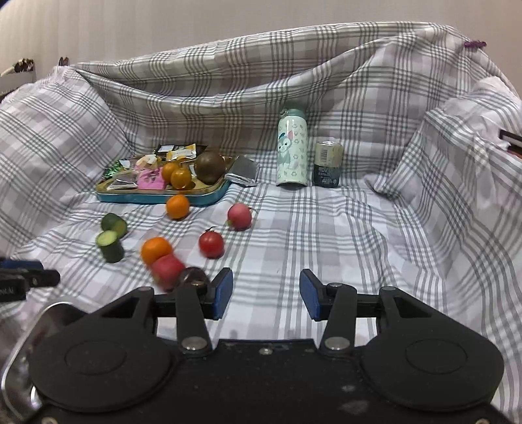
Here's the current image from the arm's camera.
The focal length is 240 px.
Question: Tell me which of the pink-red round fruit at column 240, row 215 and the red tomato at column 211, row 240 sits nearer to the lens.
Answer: the red tomato

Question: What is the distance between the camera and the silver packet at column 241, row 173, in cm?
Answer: 48.5 cm

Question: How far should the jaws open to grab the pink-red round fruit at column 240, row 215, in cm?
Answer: 3.6 cm

